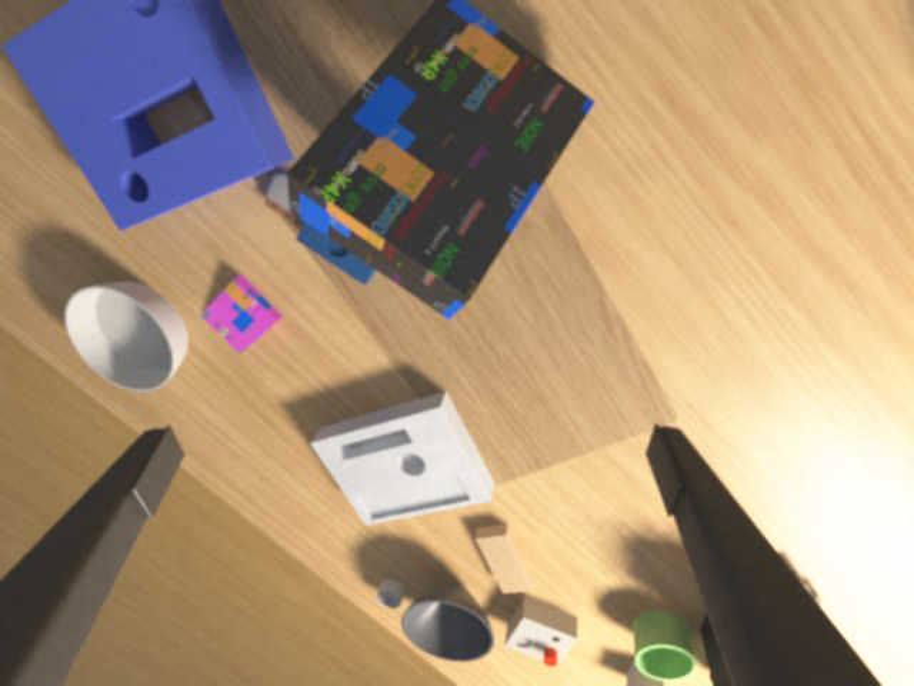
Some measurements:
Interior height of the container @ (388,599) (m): 0.013
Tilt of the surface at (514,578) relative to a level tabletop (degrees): 0
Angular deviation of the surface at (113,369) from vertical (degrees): 13
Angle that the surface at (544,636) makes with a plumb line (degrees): 88
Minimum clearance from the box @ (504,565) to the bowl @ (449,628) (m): 0.031
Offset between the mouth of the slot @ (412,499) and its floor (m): 0.004
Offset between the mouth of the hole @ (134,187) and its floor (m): 0.026
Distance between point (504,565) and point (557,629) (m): 0.110
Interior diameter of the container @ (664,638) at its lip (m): 0.058
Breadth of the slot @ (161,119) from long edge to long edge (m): 0.032
